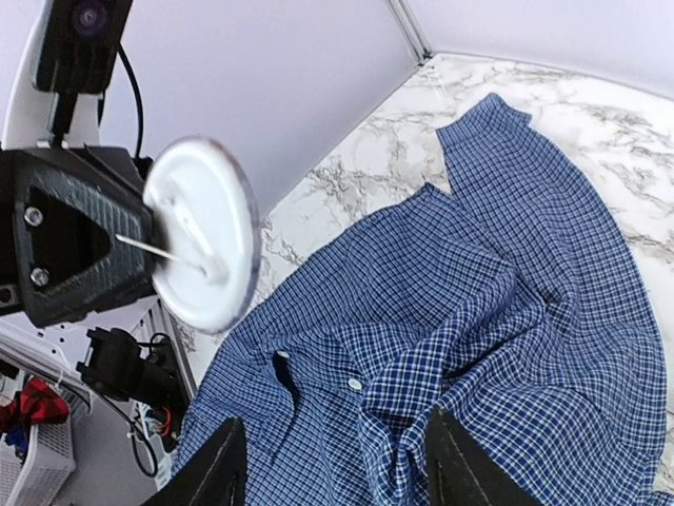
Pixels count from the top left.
Okay, the brooch @ (205, 232) versus the point at (72, 309): which one's closer to the camera?
brooch @ (205, 232)

Calculate the distance from the point at (399, 122) to the brooch @ (205, 232). Use inches. Number only.
21.3

what is distance of the point at (459, 157) to the camera
Use inches. Number only.
16.6

Does the point at (618, 272) fall at a range of less than 20 inches from the camera? (yes/no)
yes

What distance separates the point at (483, 465) from the camera (inches)? Number only.
2.8

Which object has the greater depth, the point at (226, 216) or the point at (399, 122)?
point at (399, 122)

What's the distance from my viewpoint to the point at (596, 375) (inches)? Number only.
6.9

